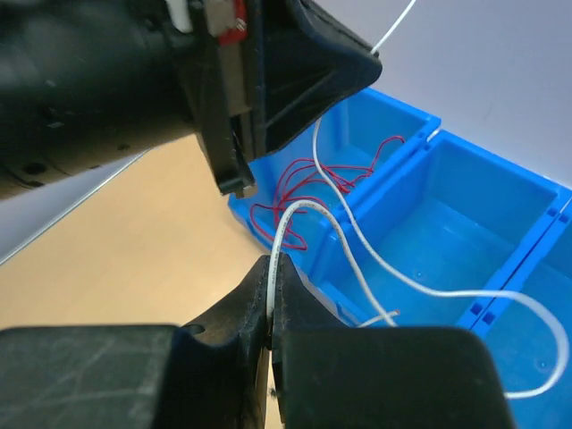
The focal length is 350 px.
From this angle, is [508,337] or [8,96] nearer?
[8,96]

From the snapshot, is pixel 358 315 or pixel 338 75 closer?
pixel 338 75

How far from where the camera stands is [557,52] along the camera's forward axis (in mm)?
390

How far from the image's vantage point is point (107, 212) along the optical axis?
0.577 metres

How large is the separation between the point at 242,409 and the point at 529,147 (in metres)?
0.563

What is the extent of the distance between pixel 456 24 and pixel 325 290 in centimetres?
36.8

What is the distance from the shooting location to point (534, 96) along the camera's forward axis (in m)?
0.438

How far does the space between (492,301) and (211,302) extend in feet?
1.055

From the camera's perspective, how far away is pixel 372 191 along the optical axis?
38.3 cm

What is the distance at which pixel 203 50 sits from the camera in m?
0.093

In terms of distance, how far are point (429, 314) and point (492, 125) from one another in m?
0.292

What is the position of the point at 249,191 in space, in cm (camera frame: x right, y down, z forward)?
(-1.7, -1.1, 15.4)

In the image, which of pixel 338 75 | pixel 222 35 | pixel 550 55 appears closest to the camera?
pixel 222 35

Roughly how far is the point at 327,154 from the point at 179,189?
0.249m

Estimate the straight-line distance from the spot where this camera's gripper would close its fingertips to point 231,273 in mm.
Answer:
344

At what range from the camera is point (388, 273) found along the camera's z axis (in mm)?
446

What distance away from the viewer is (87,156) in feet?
0.372

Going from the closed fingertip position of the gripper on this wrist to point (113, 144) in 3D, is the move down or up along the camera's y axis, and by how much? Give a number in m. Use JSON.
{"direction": "up", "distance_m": 0.043}

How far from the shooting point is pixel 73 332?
1.33 inches

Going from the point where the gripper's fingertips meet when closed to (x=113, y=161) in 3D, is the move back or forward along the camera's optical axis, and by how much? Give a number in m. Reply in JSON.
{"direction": "back", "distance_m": 0.027}

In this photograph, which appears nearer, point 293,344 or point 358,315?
point 293,344

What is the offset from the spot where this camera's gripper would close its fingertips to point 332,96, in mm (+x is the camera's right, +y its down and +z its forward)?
(28, -80, 27)

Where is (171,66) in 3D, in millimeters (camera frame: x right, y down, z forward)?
(-34, -44, 103)

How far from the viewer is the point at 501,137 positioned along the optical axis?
1.660 ft

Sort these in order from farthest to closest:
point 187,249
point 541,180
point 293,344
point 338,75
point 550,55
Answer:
point 187,249, point 550,55, point 541,180, point 338,75, point 293,344

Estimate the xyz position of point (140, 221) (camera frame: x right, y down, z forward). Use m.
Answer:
(-0.232, 0.006, 0.557)

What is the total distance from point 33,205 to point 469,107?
70.3 cm
